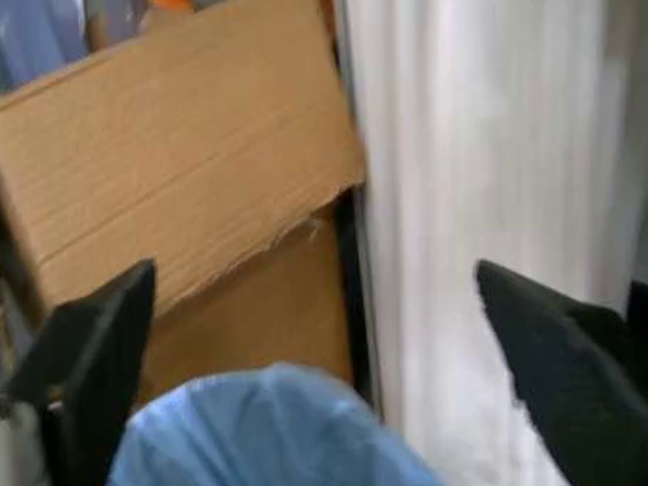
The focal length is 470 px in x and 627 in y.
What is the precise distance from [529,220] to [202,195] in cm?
28.8

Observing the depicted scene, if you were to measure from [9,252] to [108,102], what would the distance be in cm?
12.6

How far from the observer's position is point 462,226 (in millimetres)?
445

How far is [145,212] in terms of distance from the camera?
0.39 m

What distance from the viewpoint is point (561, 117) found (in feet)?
1.28

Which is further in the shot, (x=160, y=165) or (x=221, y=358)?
(x=221, y=358)

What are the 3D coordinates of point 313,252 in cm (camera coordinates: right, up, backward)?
(-1.3, -0.9, -57.9)

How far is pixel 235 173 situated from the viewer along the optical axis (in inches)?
17.10

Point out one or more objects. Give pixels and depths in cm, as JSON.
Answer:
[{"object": "open cardboard box", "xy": [159, 173], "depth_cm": 39.8}]

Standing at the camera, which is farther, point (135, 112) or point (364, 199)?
point (364, 199)

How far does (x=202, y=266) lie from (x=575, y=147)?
31.8cm

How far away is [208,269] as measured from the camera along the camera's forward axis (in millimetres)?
416

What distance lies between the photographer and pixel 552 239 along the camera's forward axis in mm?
423

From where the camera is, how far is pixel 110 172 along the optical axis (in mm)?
377

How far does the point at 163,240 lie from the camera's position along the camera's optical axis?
1.301 feet

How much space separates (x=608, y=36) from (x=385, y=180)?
19.7 cm

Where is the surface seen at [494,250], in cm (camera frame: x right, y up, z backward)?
(15.4, -0.6, -44.5)
